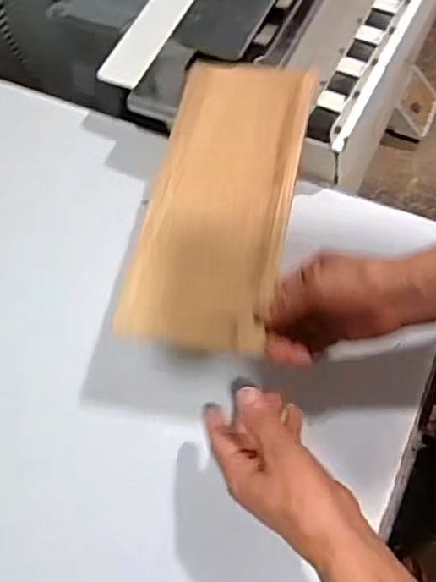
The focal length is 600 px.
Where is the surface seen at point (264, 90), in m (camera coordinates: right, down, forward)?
(0.049, -0.206, 0.605)

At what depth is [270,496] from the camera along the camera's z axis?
0.45 m

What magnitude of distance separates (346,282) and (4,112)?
0.50m

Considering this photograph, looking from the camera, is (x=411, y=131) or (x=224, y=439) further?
(x=411, y=131)

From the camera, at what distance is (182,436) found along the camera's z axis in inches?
26.63

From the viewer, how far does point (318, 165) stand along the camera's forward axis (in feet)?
2.22

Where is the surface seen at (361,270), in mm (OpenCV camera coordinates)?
(114, -17, 467)

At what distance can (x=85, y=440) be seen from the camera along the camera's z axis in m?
0.71

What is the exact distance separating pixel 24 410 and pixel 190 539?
0.869 ft

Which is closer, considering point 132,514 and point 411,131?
point 132,514

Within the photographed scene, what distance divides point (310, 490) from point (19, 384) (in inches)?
16.38

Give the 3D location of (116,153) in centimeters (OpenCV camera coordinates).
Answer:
(-11.6, -16.2, 71.7)

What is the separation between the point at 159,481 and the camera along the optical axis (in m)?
0.68

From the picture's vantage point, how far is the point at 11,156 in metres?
0.76

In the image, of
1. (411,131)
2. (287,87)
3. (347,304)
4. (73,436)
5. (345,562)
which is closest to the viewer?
(345,562)

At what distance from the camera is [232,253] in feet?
1.75

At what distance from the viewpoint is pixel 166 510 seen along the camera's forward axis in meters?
0.65

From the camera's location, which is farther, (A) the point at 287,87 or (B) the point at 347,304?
(A) the point at 287,87

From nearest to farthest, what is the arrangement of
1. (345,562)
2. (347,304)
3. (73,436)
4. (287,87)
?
(345,562), (347,304), (287,87), (73,436)

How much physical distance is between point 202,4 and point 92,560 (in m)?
0.58

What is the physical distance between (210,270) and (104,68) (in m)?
0.30

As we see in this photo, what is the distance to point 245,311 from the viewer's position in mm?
517

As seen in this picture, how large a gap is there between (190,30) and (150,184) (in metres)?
0.18
